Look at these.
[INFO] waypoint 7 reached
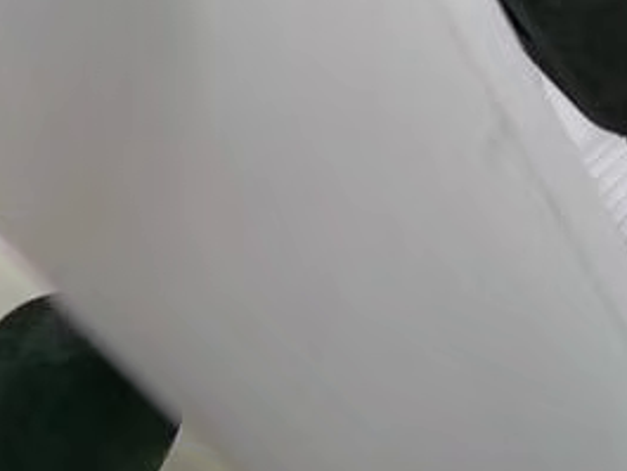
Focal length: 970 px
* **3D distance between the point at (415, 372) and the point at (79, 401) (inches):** 1.0
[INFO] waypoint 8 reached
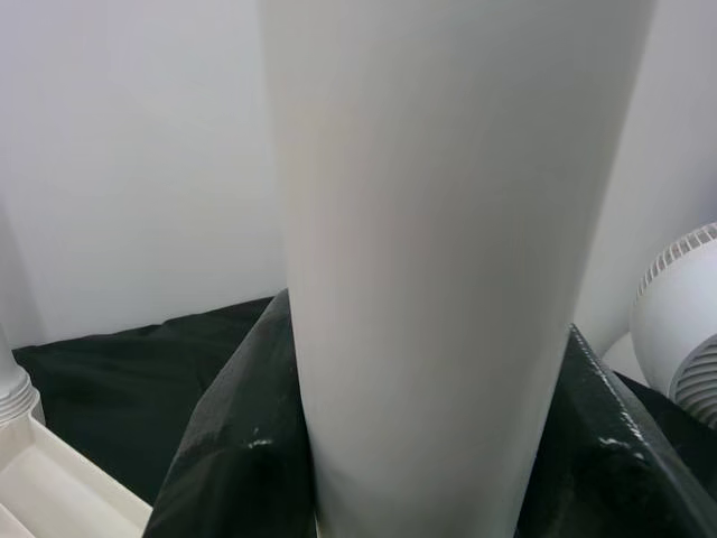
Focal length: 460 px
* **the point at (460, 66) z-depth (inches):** 1.8
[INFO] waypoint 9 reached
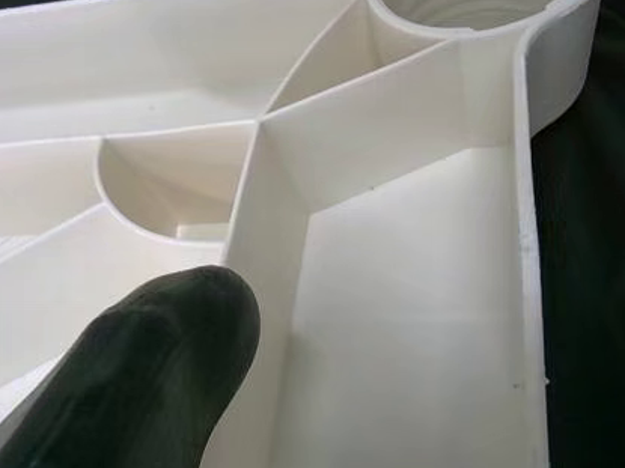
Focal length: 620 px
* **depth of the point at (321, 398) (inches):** 5.4
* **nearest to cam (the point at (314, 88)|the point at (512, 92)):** point at (512, 92)
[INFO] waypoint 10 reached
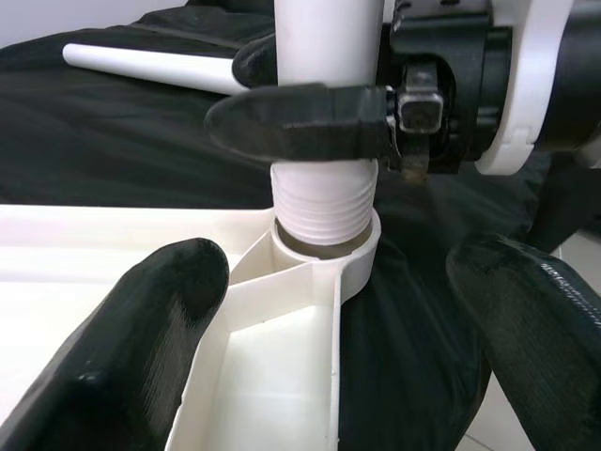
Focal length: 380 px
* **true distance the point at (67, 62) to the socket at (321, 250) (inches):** 16.3
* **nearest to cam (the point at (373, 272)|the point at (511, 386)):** point at (511, 386)
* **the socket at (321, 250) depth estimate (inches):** 6.8
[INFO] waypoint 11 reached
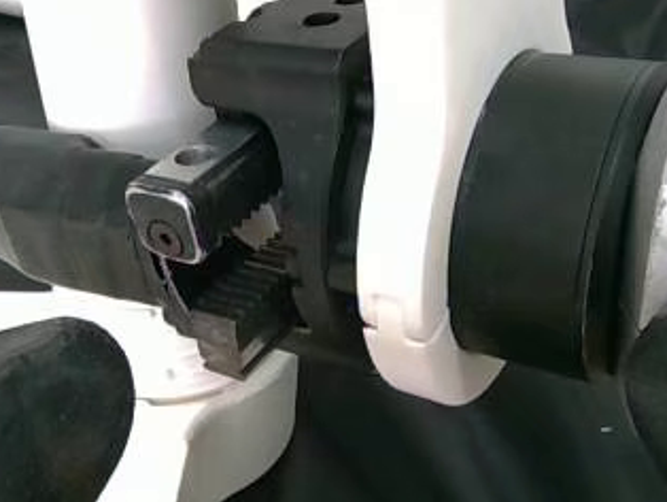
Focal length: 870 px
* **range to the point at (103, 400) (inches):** 3.6
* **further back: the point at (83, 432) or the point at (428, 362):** point at (428, 362)
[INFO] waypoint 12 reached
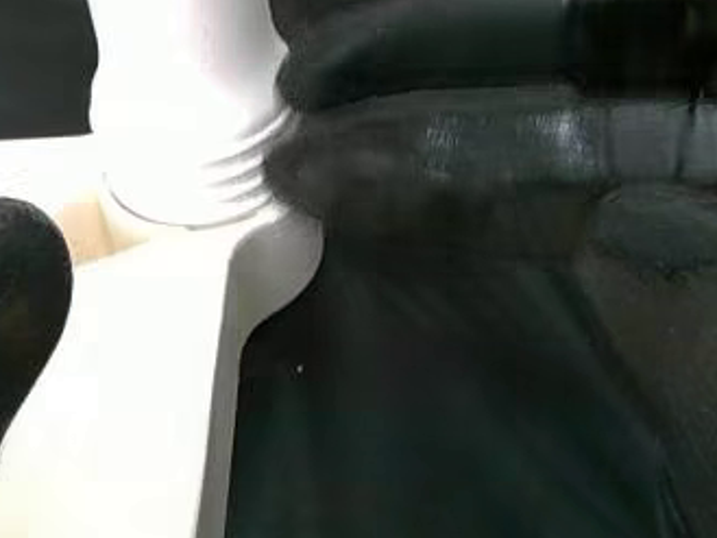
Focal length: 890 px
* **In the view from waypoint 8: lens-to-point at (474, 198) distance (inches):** 2.0
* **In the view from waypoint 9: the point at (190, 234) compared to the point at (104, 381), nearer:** point at (104, 381)
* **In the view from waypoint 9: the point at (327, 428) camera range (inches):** 5.3
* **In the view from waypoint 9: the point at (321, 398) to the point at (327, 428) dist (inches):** 0.3
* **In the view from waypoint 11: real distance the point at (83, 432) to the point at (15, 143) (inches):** 3.5
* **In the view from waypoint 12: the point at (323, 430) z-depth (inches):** 8.1
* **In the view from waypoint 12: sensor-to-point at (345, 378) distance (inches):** 8.4
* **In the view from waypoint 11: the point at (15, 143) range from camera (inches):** 6.2
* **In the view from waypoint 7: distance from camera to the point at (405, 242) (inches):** 2.5
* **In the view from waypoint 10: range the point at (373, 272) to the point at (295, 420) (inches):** 3.6
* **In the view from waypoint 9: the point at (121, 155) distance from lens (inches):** 6.1
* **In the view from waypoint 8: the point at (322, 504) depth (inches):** 2.5
